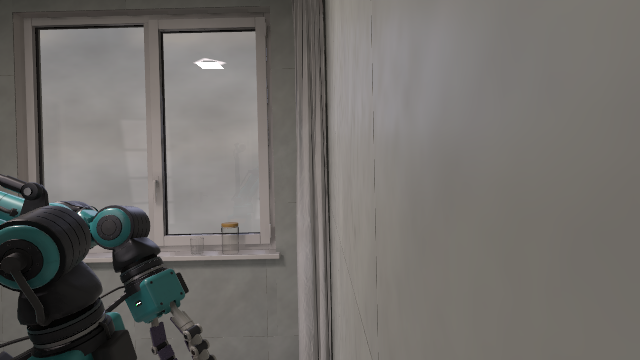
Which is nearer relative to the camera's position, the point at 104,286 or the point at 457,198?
the point at 457,198

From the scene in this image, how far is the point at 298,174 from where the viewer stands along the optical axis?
2.233 meters

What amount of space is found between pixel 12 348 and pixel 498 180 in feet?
10.300

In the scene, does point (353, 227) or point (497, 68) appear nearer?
point (497, 68)

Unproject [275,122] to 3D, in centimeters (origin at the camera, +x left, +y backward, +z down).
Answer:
(26.6, -234.8, -34.3)

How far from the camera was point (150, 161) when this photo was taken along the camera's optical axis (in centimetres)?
244.1

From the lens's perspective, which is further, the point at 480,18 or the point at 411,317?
the point at 411,317

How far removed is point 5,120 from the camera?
235.8 cm

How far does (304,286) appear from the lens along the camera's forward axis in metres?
2.222

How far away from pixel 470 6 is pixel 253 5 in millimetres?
2489

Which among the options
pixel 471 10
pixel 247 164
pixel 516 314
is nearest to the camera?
pixel 516 314

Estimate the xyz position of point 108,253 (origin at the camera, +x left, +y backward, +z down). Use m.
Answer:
(1.308, -2.433, 0.455)

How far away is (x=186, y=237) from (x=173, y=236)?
0.081 m

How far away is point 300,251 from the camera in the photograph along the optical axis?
2228mm

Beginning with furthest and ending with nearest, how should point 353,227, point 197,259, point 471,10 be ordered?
point 197,259 → point 353,227 → point 471,10

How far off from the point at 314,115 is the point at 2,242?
6.562 ft

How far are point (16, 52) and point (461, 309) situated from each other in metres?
3.049

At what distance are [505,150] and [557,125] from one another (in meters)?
0.019

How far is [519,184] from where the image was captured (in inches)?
3.06

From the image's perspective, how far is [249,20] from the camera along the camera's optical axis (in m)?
2.405

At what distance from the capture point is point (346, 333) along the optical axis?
74.5 centimetres

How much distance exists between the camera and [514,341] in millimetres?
81

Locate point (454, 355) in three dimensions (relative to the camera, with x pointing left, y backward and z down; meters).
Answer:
(-0.041, -0.119, 0.053)
